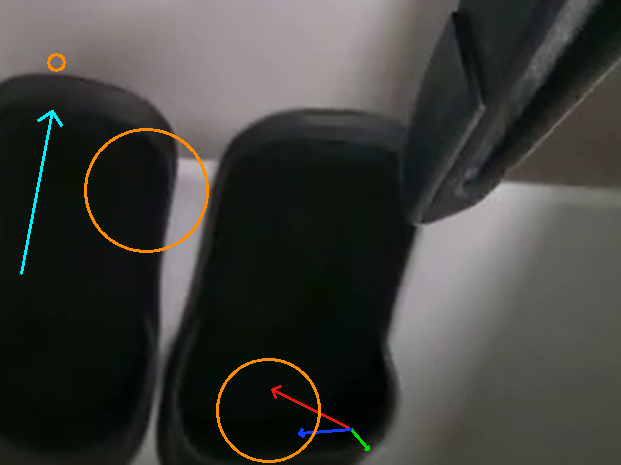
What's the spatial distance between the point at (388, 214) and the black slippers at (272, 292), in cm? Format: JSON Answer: {"value_cm": 5.3}
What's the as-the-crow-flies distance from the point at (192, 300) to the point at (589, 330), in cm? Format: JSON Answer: {"value_cm": 16.7}
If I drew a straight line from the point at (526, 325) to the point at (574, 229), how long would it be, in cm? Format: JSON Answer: {"value_cm": 5.1}
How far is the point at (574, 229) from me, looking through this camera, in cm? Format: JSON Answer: {"value_cm": 33.7}
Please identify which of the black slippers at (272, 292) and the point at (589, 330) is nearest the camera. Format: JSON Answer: {"value": "black slippers at (272, 292)"}
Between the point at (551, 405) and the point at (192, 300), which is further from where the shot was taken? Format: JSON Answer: {"value": "point at (551, 405)"}
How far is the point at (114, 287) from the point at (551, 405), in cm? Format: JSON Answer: {"value_cm": 21.1}
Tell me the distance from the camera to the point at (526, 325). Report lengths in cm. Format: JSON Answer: {"value_cm": 36.7}
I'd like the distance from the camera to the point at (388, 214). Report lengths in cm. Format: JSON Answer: {"value_cm": 30.8}
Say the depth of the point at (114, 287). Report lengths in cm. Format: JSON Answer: {"value_cm": 30.0}
